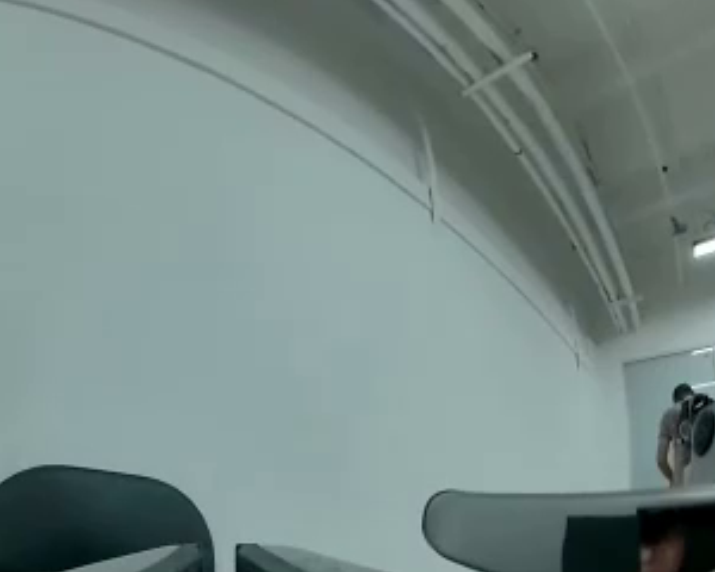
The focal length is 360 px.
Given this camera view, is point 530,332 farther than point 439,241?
Yes

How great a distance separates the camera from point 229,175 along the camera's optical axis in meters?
0.98

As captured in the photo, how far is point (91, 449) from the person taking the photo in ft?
1.56

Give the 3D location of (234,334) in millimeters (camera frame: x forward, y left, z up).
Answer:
(807, 281, -109)

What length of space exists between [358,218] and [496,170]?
1963 mm

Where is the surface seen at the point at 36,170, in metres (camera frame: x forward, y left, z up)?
(0.579, 0.649, 0.299)

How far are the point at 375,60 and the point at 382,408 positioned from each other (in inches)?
74.78

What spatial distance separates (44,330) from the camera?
48.8 cm

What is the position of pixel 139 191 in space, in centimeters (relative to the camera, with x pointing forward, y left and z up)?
(75.0, 48.7, 24.8)

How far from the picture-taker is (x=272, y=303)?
92.8 centimetres

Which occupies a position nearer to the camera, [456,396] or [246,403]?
[246,403]

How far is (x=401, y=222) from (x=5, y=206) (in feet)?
4.51

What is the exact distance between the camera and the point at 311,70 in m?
1.54

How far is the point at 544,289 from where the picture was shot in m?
2.97

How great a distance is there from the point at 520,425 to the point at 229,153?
1.97 m

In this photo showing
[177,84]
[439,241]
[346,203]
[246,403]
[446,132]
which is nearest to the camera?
[246,403]

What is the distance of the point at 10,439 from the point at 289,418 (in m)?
0.63

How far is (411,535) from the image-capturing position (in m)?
1.08

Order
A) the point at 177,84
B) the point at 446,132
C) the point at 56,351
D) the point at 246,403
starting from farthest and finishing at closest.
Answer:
1. the point at 446,132
2. the point at 177,84
3. the point at 246,403
4. the point at 56,351

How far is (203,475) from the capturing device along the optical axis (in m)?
0.63

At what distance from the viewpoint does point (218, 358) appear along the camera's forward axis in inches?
29.56

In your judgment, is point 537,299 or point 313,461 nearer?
point 313,461

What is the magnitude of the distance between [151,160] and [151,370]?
0.54 meters
